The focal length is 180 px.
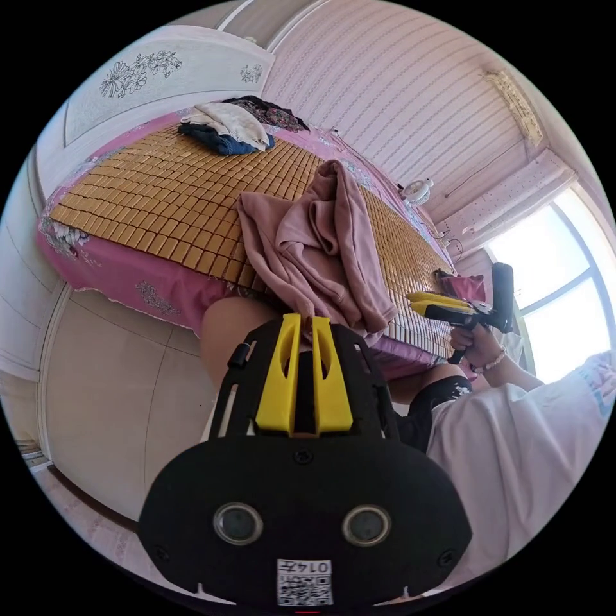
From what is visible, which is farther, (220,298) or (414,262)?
(414,262)

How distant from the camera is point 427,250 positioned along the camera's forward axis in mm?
834

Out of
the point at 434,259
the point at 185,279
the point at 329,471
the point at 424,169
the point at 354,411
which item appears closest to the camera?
the point at 329,471

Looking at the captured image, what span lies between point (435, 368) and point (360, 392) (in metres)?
0.608

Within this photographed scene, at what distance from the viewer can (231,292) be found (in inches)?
9.97

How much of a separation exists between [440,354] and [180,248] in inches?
27.89

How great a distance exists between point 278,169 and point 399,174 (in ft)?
5.402

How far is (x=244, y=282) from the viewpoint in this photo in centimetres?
25.0

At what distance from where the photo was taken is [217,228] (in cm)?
25.3

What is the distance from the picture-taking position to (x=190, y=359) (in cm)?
53.2

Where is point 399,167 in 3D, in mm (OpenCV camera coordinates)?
(854, -1415, 1272)

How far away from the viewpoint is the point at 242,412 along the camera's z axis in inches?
2.40

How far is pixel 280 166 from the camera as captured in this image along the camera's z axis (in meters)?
0.426

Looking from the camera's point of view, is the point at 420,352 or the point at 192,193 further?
the point at 420,352

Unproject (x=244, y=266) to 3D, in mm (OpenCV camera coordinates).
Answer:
(-101, -71, 256)

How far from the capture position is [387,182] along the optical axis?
1072 mm

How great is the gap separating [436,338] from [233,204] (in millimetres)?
659

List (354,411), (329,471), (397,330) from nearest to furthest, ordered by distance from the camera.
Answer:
(329,471) → (354,411) → (397,330)

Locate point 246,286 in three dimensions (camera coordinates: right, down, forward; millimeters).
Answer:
(-94, -39, 250)

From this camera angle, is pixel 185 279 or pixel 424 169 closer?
pixel 185 279

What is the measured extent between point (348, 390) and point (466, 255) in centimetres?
217.6

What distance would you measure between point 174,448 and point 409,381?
0.840 meters

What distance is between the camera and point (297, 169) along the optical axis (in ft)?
1.522
